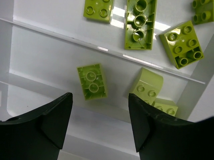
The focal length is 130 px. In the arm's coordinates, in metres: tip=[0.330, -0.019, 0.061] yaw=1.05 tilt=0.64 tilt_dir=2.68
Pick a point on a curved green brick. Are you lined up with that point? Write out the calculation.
Curved green brick: pixel (147, 85)
Where the gripper would land if it went straight down: (101, 88)
Error right in the picture ≈ 0.060 m
Error up in the picture ≈ 0.007 m
Picture right, in the arm's axes = (cos(yaw), sin(yaw)) = (cos(1.05), sin(1.05)) = (0.498, 0.867)
Picture up, in the arm's axes = (-sin(yaw), cos(yaw)) = (-0.867, 0.498)
Move = error right × picture right + error up × picture up = 0.060 × (0.498, 0.867) + 0.007 × (-0.867, 0.498) = (0.024, 0.056) m
Goal = tip + move = (0.330, -0.019) + (0.024, 0.056) = (0.354, 0.037) m
Distance to move = √(0.024² + 0.056²) = 0.061 m
Lined up (within 0.02 m)? 0.061 ≥ 0.02, so no
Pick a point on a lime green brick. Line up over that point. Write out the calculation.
Lime green brick: pixel (92, 81)
Where the gripper would land if it went straight down: (101, 88)
Error right in the picture ≈ -0.013 m
Error up in the picture ≈ 0.010 m
Picture right, in the arm's axes = (cos(yaw), sin(yaw)) = (cos(1.05), sin(1.05)) = (0.498, 0.867)
Picture up, in the arm's axes = (-sin(yaw), cos(yaw)) = (-0.867, 0.498)
Move = error right × picture right + error up × picture up = -0.013 × (0.498, 0.867) + 0.010 × (-0.867, 0.498) = (-0.015, -0.006) m
Goal = tip + move = (0.330, -0.019) + (-0.015, -0.006) = (0.315, -0.025) m
Distance to move = √((-0.015)² + (-0.006)²) = 0.016 m
Lined up before the move (within 0.02 m)? 0.016 < 0.02, so yes
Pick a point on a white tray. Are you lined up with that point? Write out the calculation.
White tray: pixel (50, 31)
Where the gripper would land if it went straight down: (101, 88)
Error right in the picture ≈ -0.072 m
Error up in the picture ≈ 0.076 m
Picture right, in the arm's axes = (cos(yaw), sin(yaw)) = (cos(1.05), sin(1.05)) = (0.498, 0.867)
Picture up, in the arm's axes = (-sin(yaw), cos(yaw)) = (-0.867, 0.498)
Move = error right × picture right + error up × picture up = -0.072 × (0.498, 0.867) + 0.076 × (-0.867, 0.498) = (-0.102, -0.025) m
Goal = tip + move = (0.330, -0.019) + (-0.102, -0.025) = (0.228, -0.044) m
Distance to move = √((-0.102)² + (-0.025)²) = 0.105 m
Lined up (within 0.02 m)? 0.105 ≥ 0.02, so no
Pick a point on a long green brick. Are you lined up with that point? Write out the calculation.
Long green brick: pixel (138, 23)
Where the gripper would land if it went straight down: (101, 88)
Error right in the picture ≈ 0.045 m
Error up in the picture ≈ 0.082 m
Picture right, in the arm's axes = (cos(yaw), sin(yaw)) = (cos(1.05), sin(1.05)) = (0.498, 0.867)
Picture up, in the arm's axes = (-sin(yaw), cos(yaw)) = (-0.867, 0.498)
Move = error right × picture right + error up × picture up = 0.045 × (0.498, 0.867) + 0.082 × (-0.867, 0.498) = (-0.049, 0.080) m
Goal = tip + move = (0.330, -0.019) + (-0.049, 0.080) = (0.281, 0.061) m
Distance to move = √((-0.049)² + 0.080²) = 0.094 m
Lined up (within 0.02 m)? 0.094 ≥ 0.02, so no
